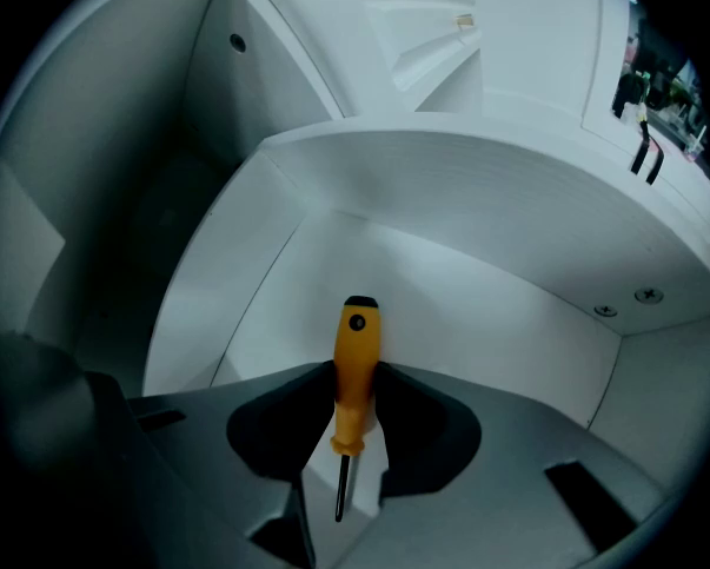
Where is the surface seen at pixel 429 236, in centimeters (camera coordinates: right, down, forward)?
(4.9, -3.2, 11.0)

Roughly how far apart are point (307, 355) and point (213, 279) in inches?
4.15

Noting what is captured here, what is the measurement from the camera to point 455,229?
0.287 feet

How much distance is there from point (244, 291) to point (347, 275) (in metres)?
0.11

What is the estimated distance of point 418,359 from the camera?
0.10 m

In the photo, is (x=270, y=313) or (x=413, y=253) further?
(x=270, y=313)

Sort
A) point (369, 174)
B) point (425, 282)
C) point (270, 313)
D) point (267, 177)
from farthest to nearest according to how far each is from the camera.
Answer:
point (270, 313)
point (267, 177)
point (425, 282)
point (369, 174)

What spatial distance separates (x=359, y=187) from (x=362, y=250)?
0.156 ft

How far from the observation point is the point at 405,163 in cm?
6.7

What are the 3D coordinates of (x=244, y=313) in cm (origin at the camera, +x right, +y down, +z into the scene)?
(-12.0, 3.2, 17.5)

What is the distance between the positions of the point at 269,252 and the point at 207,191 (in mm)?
266

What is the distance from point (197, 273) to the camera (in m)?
0.12

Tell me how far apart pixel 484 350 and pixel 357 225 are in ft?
0.42

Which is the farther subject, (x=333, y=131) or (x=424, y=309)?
(x=424, y=309)

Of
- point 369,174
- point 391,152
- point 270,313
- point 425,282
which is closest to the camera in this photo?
point 391,152

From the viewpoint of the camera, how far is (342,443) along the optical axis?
0.10 m

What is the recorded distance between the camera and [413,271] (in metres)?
0.12

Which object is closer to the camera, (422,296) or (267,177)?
(422,296)

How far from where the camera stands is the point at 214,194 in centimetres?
27.6

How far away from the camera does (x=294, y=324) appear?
14.5 cm

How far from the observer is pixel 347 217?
153 mm

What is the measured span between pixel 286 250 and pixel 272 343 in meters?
0.09

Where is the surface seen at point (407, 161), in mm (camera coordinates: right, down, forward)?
(23, -52, 65)
